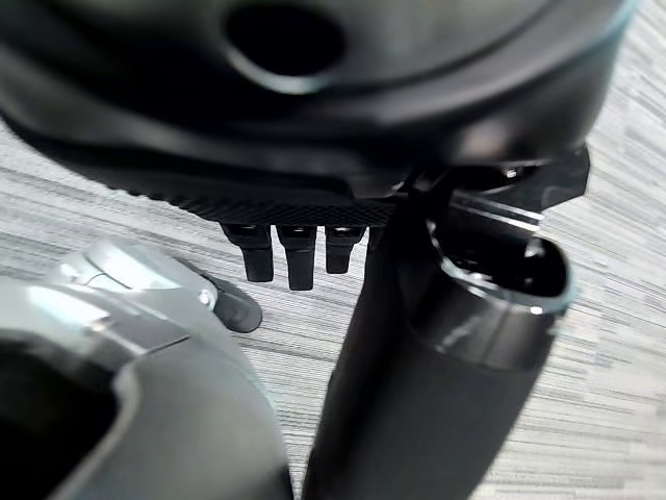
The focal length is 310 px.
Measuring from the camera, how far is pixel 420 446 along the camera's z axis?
0.073 m

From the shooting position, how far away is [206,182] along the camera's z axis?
6.7 cm

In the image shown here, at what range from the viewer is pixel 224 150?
6.0 centimetres

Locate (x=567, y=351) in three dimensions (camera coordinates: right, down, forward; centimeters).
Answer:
(53.6, 21.8, 77.1)

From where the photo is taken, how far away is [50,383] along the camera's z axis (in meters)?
0.110

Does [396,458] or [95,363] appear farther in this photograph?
[95,363]

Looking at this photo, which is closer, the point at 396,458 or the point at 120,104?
the point at 120,104

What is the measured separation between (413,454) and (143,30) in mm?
95

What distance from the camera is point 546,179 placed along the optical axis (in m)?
0.066

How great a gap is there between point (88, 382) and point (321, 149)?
12.4cm

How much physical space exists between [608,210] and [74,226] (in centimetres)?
110.2

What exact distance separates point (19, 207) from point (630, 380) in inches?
53.34

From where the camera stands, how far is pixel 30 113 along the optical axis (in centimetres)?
5.6

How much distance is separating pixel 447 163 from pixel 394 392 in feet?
0.164

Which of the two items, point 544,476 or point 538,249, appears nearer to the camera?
point 538,249

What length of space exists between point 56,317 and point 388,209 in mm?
131

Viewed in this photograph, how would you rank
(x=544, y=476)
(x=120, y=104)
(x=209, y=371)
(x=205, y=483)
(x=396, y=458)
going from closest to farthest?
(x=120, y=104) < (x=396, y=458) < (x=205, y=483) < (x=209, y=371) < (x=544, y=476)

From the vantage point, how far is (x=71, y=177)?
476 millimetres

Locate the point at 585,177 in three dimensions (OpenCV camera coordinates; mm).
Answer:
(53, -19, 71)

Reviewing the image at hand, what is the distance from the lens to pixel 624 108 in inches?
30.10

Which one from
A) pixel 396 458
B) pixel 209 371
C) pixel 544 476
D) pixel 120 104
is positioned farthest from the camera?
pixel 544 476

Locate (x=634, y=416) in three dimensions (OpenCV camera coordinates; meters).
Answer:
(0.778, 0.418, 0.849)

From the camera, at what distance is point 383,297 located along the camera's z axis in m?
0.069
